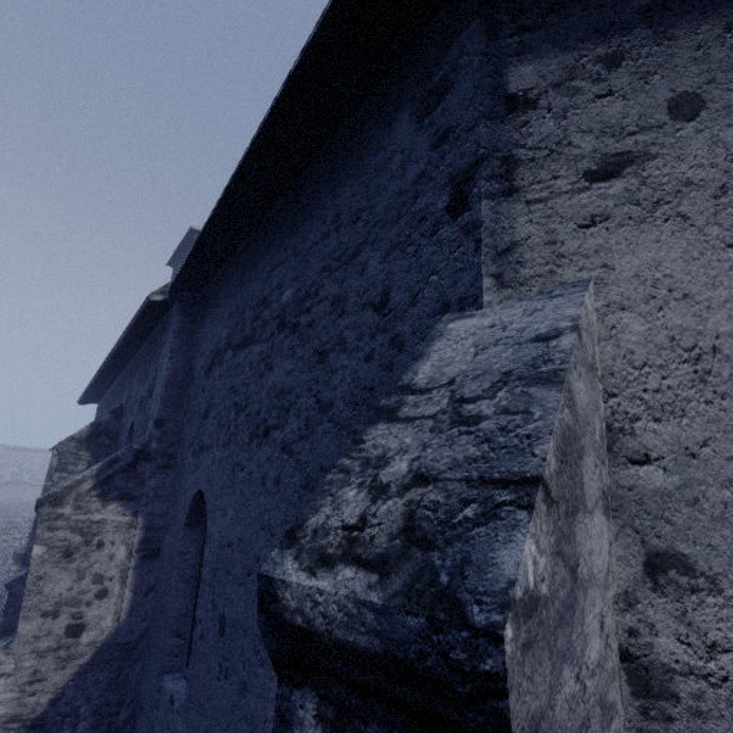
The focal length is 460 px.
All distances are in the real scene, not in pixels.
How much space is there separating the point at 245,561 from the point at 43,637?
3796mm

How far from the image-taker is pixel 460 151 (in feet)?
8.54

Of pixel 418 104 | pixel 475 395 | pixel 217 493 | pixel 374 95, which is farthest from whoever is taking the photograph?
pixel 217 493

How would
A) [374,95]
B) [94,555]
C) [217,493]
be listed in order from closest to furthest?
1. [374,95]
2. [217,493]
3. [94,555]

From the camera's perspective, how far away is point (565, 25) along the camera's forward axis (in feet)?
8.33

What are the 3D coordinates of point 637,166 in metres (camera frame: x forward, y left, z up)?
(2.22, -1.25, 0.93)

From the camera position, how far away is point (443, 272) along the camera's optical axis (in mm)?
2512

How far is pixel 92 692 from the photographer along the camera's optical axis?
5.68 m

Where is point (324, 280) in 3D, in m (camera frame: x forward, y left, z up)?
(3.71, 0.35, 0.69)

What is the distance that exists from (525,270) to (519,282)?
63mm

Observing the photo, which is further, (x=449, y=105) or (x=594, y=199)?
(x=449, y=105)

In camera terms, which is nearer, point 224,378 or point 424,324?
point 424,324

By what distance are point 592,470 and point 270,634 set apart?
1.14 m

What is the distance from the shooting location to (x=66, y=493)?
19.5ft

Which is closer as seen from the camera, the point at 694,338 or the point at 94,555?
the point at 694,338

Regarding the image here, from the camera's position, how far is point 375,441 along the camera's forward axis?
1.56 meters

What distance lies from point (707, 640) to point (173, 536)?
589cm

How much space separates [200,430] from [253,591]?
275 centimetres

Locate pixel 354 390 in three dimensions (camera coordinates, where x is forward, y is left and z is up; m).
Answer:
(3.01, 0.09, -0.16)

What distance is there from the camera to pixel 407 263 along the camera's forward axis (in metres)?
2.81

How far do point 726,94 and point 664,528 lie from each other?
77.2 inches

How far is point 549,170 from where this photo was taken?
2330 millimetres

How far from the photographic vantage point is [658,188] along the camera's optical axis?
2159 millimetres
